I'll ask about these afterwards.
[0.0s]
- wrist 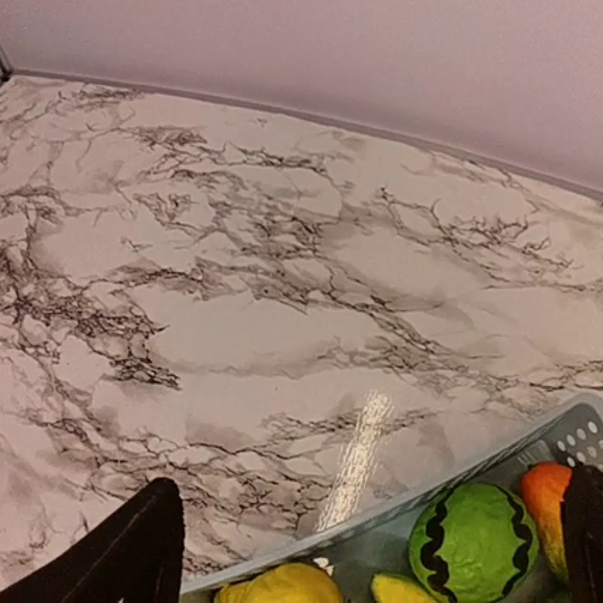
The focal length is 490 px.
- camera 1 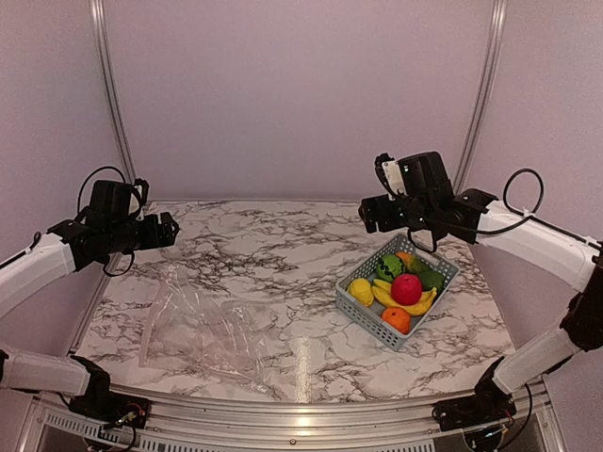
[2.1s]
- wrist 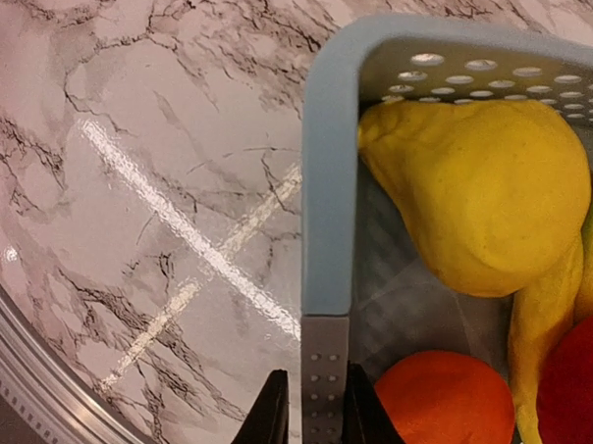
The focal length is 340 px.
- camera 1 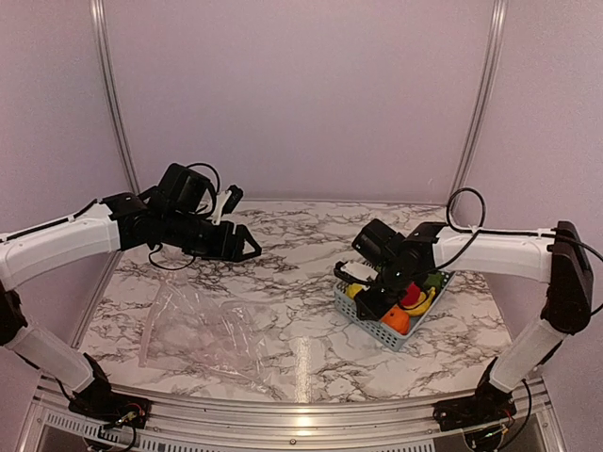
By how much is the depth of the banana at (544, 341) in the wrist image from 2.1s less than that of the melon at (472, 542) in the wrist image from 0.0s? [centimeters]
11.1 cm
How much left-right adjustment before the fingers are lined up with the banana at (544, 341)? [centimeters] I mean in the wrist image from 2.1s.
right: 10.9 cm
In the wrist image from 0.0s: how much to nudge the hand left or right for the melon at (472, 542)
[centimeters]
right: 5.9 cm
